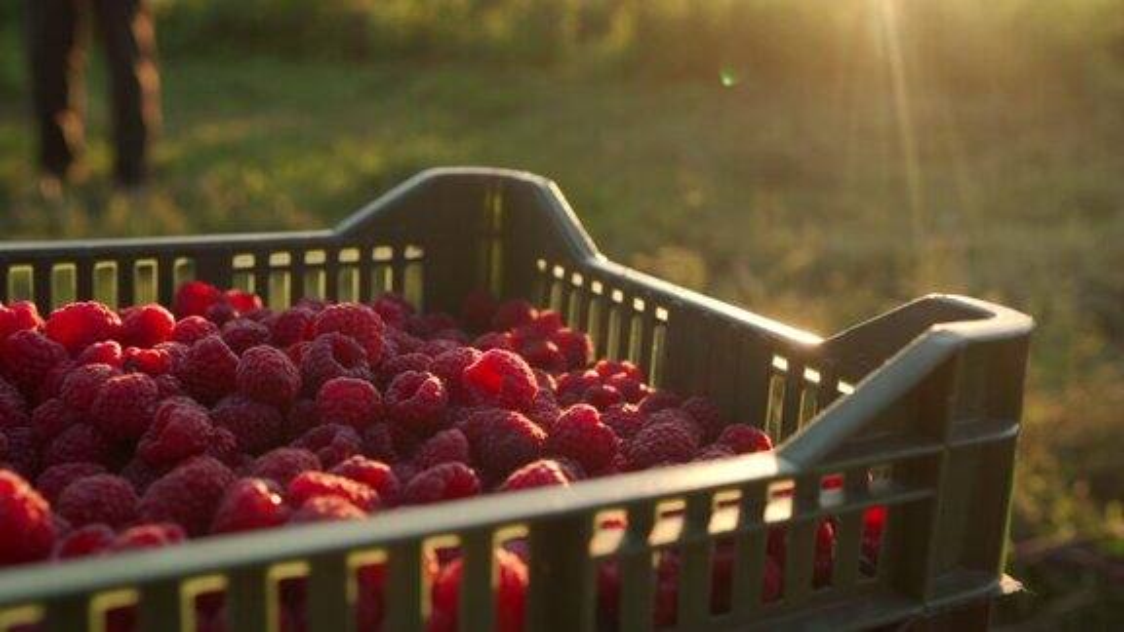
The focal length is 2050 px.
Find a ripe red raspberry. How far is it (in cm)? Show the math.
Pixel: (188, 494)
Opposite edges: (145, 519), (229, 471)
Size in the image = √((229 − 145)² + (519 − 471)²) = 97 px
Physical size ≈ 2.1 cm
Distance = focal length × physical size ÷ size in the image = 2050 × 2.1 ÷ 97 = 44.4 cm
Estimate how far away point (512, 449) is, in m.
0.494
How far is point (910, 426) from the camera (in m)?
0.445
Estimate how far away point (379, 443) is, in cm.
50.5
